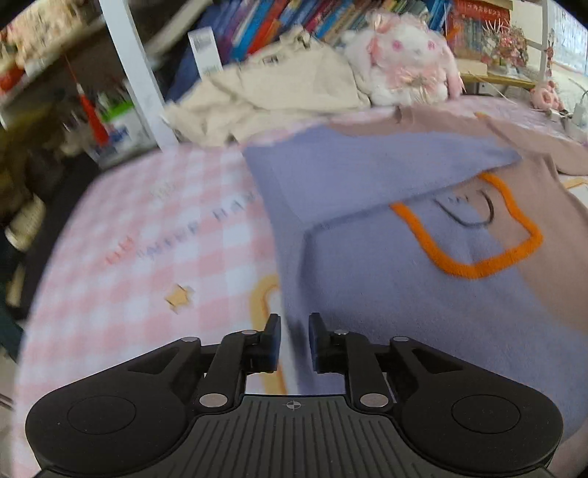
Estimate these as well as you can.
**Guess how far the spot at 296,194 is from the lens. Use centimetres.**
Maybe 26.0 centimetres.

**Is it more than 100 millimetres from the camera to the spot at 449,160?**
Yes

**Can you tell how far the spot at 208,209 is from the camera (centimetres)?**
It's 28.8 centimetres away.

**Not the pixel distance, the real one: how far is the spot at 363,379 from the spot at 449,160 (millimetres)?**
It comes to 286 millimetres.

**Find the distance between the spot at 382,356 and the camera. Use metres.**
I'd say 0.089 metres.

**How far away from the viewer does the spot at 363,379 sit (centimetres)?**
It's about 7.0 centimetres away.

